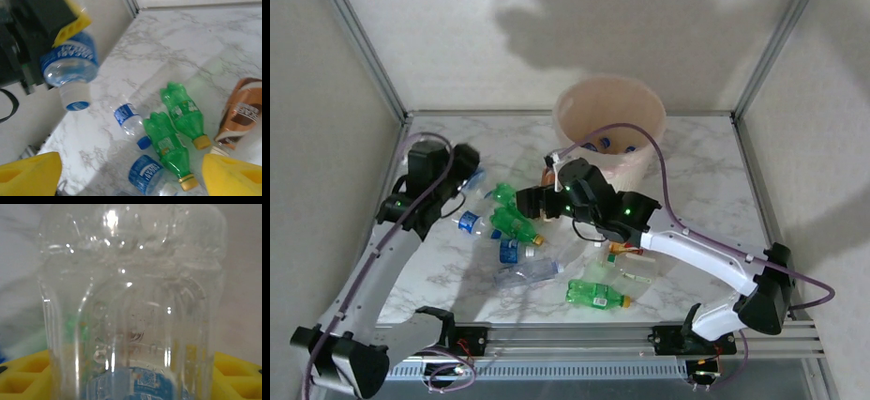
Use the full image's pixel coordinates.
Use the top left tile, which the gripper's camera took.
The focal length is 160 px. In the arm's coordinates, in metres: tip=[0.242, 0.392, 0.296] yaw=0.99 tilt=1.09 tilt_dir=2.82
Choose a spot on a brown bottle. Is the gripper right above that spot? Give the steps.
Brown bottle: pixel (240, 114)
Spot straight below the gripper: (198, 194)
Gap right in the image: about 0.103 m
Gap up in the image: about 0.115 m
Image right, in the arm's axes = (cos(yaw), sin(yaw)) = (cos(0.99), sin(0.99)) = (0.549, 0.836)
Image up, in the arm's axes = (-sin(yaw), cos(yaw)) = (-0.836, 0.549)
Move = gap right * image right + gap up * image up = 0.103 * (0.549, 0.836) + 0.115 * (-0.836, 0.549) = (-0.040, 0.149) m
Target = tip + move = (0.242, 0.392) + (-0.040, 0.149) = (0.202, 0.541) m
Length of the move = sqrt((-0.040)^2 + 0.149^2) = 0.154 m
Lined up (within 0.02 m)? 0.154 >= 0.02, so no
